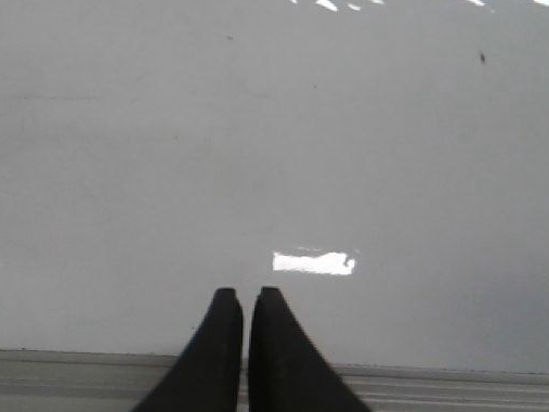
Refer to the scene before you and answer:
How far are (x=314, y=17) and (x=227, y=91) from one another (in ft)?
0.117

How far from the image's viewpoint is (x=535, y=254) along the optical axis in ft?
0.546

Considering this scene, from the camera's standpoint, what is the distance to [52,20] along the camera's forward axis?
0.158 meters

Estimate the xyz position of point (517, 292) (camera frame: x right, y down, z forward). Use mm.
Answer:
(72, 25, 166)

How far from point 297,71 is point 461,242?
0.072 m

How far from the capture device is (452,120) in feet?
0.544

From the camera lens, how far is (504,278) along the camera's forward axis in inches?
6.54

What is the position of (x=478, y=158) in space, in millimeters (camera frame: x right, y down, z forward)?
(62, -14, 166)

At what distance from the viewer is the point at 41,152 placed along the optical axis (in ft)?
0.517

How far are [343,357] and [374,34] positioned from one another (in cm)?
9.8

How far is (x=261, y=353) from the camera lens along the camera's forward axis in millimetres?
90

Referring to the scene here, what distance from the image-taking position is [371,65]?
0.165 meters

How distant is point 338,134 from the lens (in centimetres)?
16.4

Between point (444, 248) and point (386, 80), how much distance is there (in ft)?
0.177

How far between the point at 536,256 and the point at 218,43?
0.379 feet

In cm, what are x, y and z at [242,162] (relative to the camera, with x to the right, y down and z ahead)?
(-1.0, -1.3, 16.1)

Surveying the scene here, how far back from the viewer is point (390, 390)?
163 millimetres

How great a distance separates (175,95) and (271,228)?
0.163 ft
